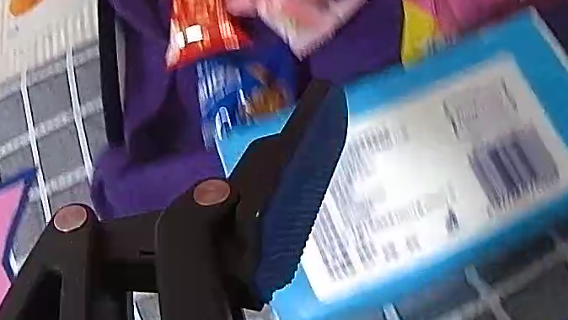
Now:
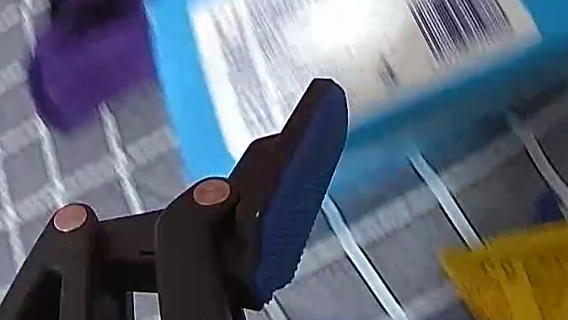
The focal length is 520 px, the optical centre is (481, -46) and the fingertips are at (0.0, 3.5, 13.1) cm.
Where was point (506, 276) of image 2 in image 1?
out of view
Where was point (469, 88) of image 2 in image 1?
[522, 229]
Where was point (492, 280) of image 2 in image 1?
out of view
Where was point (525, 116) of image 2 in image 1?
[566, 235]
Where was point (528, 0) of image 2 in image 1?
out of view
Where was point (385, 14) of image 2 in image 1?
[446, 166]
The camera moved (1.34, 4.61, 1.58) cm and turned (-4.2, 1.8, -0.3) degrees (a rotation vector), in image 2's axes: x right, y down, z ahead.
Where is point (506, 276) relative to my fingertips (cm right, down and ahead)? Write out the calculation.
Match in image 1: out of view, so can't triangulate
Depth by eye ≈ 15.5 cm
Right of the camera ≈ 0.9 cm
Down from the camera ≈ 11.1 cm
From the fingertips = (right, down, depth) - fingertips = (0.9, 11.1, 15.5) - (0.0, 3.5, 13.1) = (0.9, 7.6, 2.4) cm
Is that point where the fingertips would close? no
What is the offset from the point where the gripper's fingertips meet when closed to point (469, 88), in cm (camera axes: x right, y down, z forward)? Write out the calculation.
Match in image 1: (522, 229)
Lens distortion: too large to triangulate
Depth by eye ≈ 16.8 cm
Right of the camera = (x - centre x) × depth / focal length = (469 - 481) × 16.8 / 520 = -0.4 cm
Down from the camera = (y - centre y) × depth / focal length = (88 - (-46)) × 16.8 / 520 = 4.3 cm
From the fingertips = (right, down, depth) - fingertips = (-0.4, 4.3, 16.8) - (0.0, 3.5, 13.1) = (-0.4, 0.8, 3.7) cm
Is that point where the fingertips would close? no
